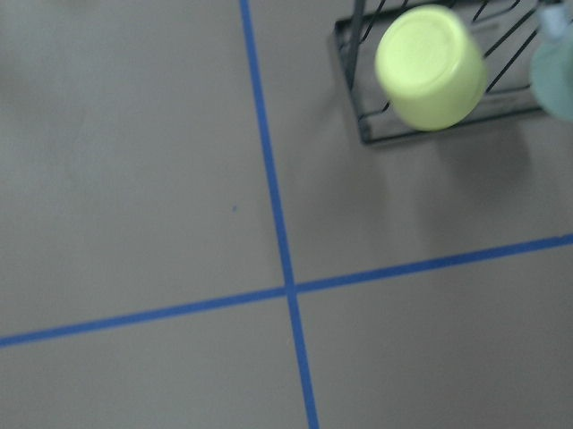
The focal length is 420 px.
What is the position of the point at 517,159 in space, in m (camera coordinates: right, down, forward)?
(0.226, -0.056, 0.407)

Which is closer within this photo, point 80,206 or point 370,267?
point 370,267

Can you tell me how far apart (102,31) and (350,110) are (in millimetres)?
283

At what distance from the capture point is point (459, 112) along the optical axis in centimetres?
32.1

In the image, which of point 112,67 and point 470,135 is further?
point 112,67

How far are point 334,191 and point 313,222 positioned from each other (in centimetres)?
3.7

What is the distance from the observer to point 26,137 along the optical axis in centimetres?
44.8

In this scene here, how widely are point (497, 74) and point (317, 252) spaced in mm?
253

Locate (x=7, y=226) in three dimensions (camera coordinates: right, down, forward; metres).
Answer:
(-0.297, 0.011, 0.440)

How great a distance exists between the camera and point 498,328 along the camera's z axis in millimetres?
393

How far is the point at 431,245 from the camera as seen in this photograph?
405 millimetres

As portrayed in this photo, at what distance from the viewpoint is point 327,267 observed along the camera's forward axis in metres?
0.411

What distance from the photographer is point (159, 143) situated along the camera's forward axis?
43.6 centimetres

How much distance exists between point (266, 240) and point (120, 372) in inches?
7.76

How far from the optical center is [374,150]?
0.417 metres

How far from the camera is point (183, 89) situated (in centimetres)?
43.9

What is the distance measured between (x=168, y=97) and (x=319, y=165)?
0.575 ft

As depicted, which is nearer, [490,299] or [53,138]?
[490,299]

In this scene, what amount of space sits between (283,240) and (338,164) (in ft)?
0.311

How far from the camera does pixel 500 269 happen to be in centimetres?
39.8

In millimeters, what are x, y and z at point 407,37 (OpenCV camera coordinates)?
(81, -120, 278)
